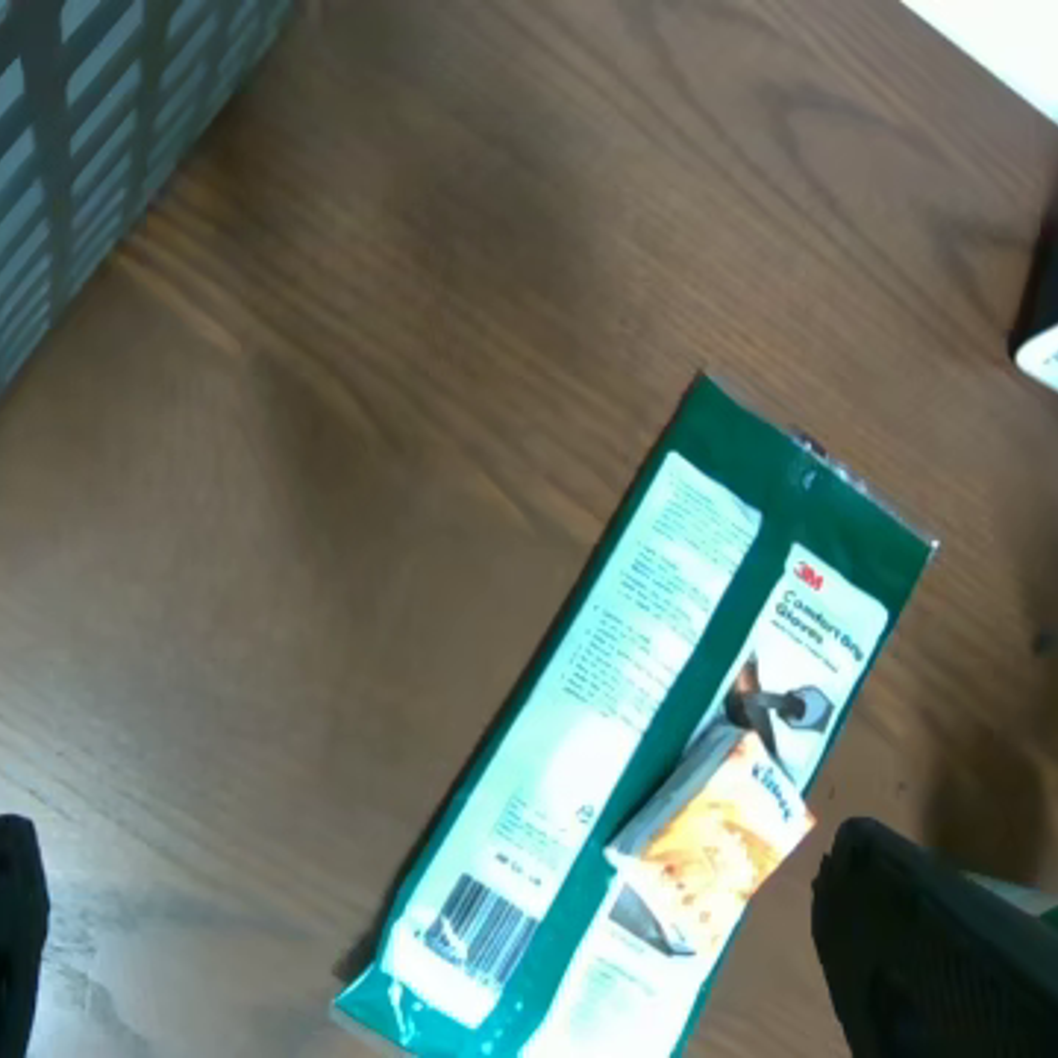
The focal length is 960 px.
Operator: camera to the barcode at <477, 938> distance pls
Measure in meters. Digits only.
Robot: 0.360
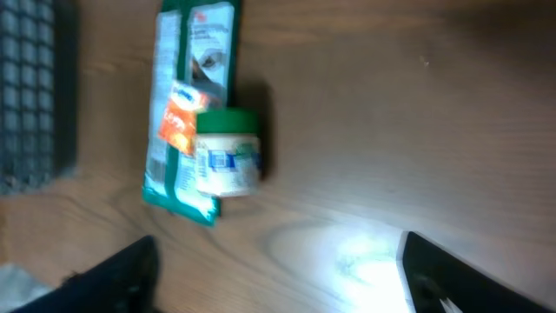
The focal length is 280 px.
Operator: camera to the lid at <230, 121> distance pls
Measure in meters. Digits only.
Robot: 0.267
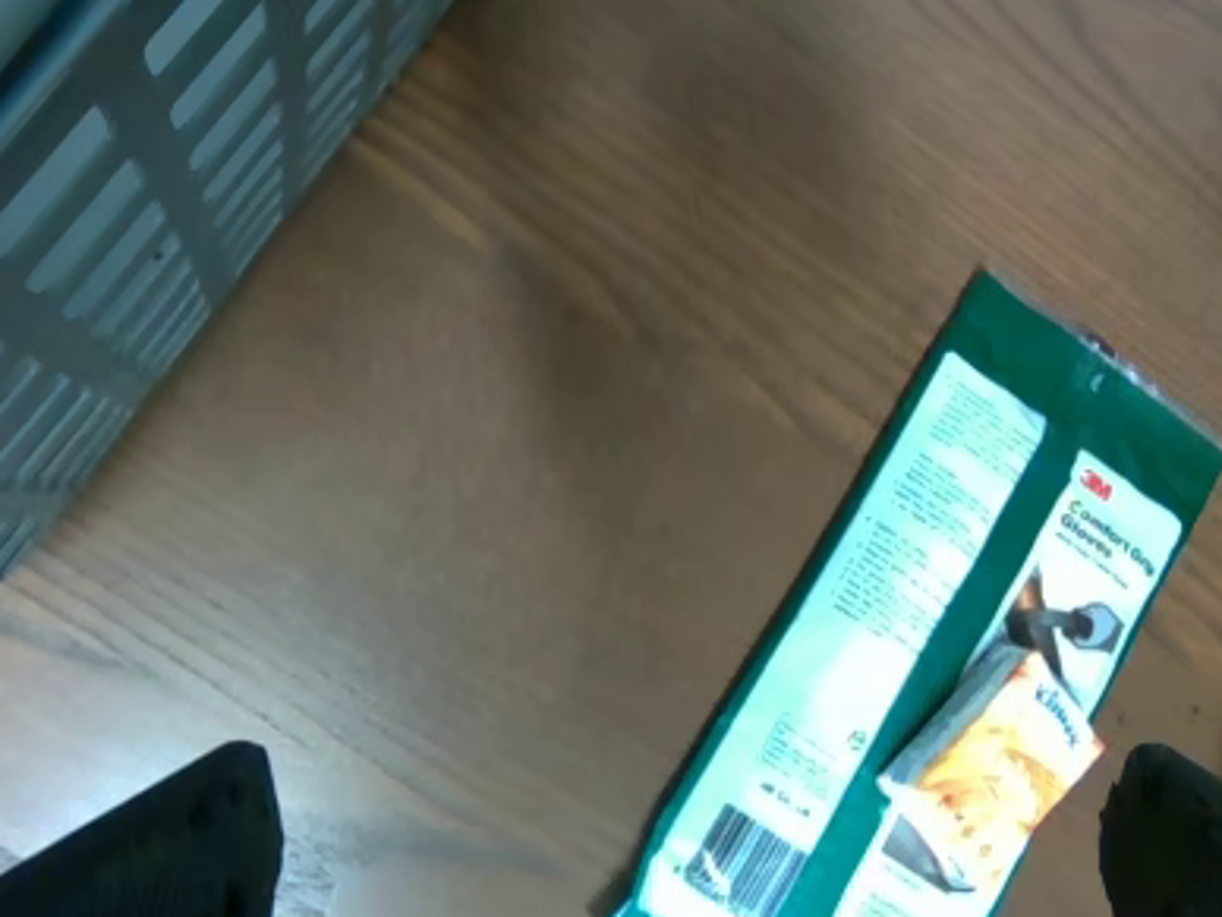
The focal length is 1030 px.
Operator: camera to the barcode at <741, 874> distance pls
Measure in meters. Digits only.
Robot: 0.360
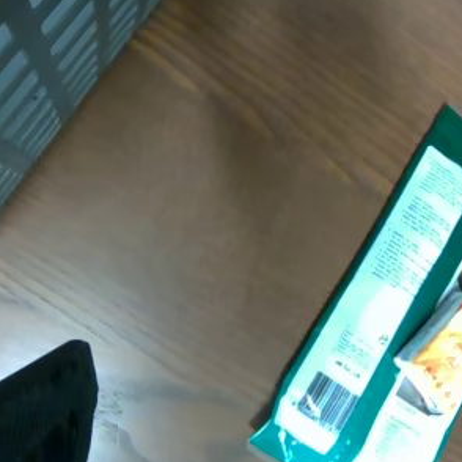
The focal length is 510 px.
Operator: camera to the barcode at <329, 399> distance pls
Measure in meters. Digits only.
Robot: 0.361
